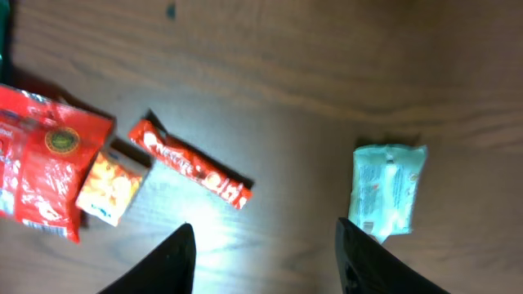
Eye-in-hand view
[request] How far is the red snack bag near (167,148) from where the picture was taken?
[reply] 29.8 cm
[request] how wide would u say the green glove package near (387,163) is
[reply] 7.1 cm
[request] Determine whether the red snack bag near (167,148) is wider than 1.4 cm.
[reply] yes
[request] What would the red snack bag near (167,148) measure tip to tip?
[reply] 15.5 cm
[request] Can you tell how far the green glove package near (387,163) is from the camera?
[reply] 29.8 cm
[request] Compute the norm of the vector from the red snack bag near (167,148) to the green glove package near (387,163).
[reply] 24.8 cm
